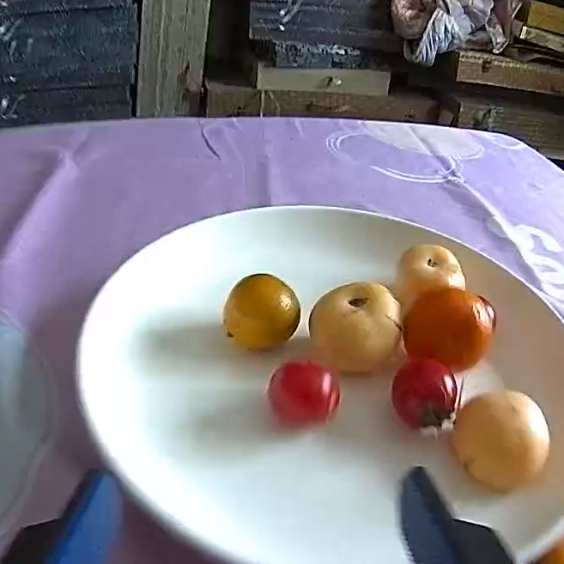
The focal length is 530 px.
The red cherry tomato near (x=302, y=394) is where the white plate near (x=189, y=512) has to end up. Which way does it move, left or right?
right

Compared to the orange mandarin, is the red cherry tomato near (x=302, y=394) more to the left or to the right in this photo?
left

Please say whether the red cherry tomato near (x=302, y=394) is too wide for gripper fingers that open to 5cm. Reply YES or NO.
NO.

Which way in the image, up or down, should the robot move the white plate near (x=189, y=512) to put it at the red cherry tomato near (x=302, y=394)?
up

